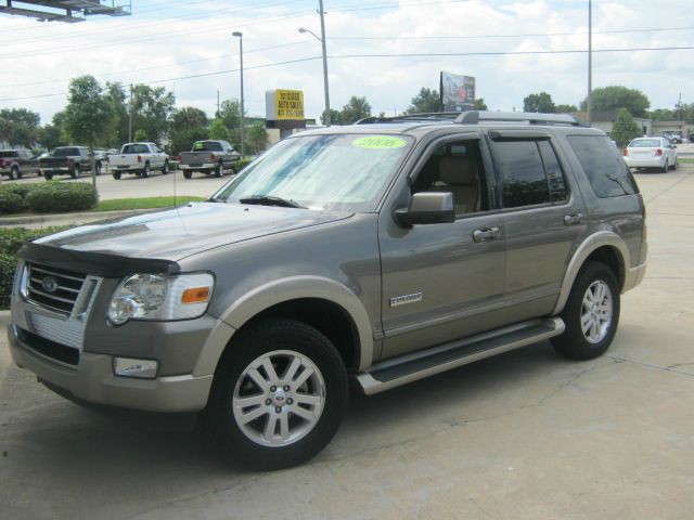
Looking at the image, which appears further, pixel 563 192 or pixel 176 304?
pixel 563 192

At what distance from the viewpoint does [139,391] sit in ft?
10.8

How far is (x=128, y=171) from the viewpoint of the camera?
36531mm

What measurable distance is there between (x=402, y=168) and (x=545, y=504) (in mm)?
2065

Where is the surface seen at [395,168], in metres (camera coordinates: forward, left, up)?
(4.35, -0.30, 0.56)

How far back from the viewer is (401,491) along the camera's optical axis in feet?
11.5

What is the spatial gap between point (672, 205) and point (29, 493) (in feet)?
57.4

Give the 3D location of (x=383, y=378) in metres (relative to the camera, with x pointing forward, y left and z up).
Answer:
(4.07, -0.21, -0.68)

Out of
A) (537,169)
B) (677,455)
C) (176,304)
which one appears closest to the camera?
(176,304)

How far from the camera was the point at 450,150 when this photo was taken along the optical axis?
4.72m

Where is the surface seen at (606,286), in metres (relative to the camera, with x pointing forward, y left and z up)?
(5.74, -2.10, -0.21)

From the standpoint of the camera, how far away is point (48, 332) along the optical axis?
3.65 meters

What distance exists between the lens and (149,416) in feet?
11.1

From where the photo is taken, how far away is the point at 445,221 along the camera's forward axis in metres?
4.09

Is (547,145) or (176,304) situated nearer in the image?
(176,304)

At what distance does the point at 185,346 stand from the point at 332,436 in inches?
41.5

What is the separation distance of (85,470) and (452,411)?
7.34 ft

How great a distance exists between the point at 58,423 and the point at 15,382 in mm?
897

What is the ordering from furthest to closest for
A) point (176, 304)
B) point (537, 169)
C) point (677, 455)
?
point (537, 169)
point (677, 455)
point (176, 304)

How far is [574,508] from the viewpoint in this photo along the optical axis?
3.34 meters

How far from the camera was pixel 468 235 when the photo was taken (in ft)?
14.9

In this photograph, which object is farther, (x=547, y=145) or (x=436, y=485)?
(x=547, y=145)

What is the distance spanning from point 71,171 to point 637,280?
36.2m
